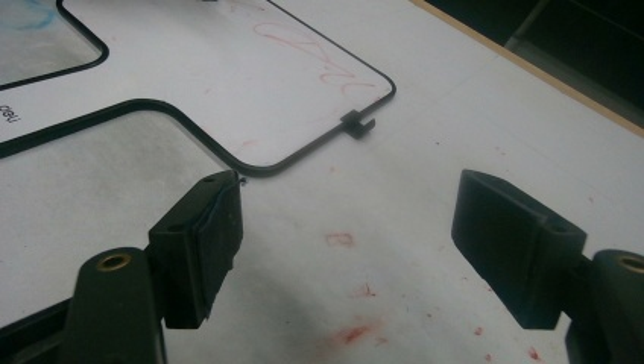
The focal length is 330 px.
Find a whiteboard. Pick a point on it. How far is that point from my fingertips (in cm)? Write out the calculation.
Where the fingertips would meet: pixel (347, 201), depth ≈ 11.2 cm
Whiteboard: pixel (220, 64), depth ≈ 22.2 cm
Ahead = object depth - fingertip depth = 22.2 - 11.2 = 11.0 cm
Right of the fingertips ≈ -7.6 cm
Down from the fingertips ≈ -8.6 cm
Distance = sqrt(ahead^2 + right^2 + down^2) = sqrt(11.0^2 + (-7.6)^2 + (-8.6)^2) = 15.9 cm
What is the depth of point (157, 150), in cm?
16.6
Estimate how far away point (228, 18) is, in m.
0.264
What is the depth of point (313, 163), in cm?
19.1
